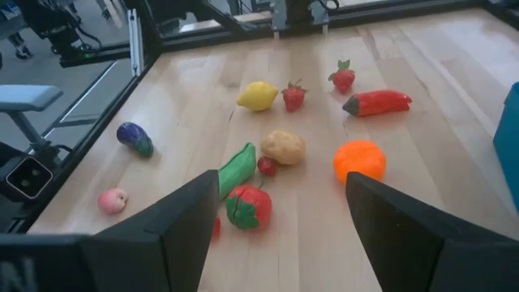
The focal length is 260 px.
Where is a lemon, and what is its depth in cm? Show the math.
Location: (256, 98)
Edges: (250, 110), (264, 82)
Apparent span = sqrt((264 - 250)^2 + (110 - 82)^2) = 31 px
Actual span: about 4.6 cm
Distance = focal length * actual span / apparent span = 260 * 4.6 / 31 = 38.6 cm
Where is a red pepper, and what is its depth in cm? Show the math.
Location: (379, 101)
Edges: (342, 107), (409, 97)
Apparent span = sqrt((409 - 342)^2 + (107 - 97)^2) = 68 px
Actual span: about 8.8 cm
Distance = focal length * actual span / apparent span = 260 * 8.8 / 68 = 33.6 cm
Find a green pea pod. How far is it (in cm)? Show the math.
Location: (237, 170)
Edges: (227, 162), (244, 180)
Apparent span = sqrt((244 - 227)^2 + (180 - 162)^2) = 25 px
Actual span: about 2.8 cm
Distance = focal length * actual span / apparent span = 260 * 2.8 / 25 = 29.1 cm
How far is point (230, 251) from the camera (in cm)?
25.6
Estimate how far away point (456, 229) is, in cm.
6.1
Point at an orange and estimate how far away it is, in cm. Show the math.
Location: (359, 157)
Edges: (332, 162), (385, 159)
Apparent span = sqrt((385 - 332)^2 + (162 - 159)^2) = 53 px
Actual span: about 5.1 cm
Distance = focal length * actual span / apparent span = 260 * 5.1 / 53 = 25.0 cm
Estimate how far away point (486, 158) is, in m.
0.278
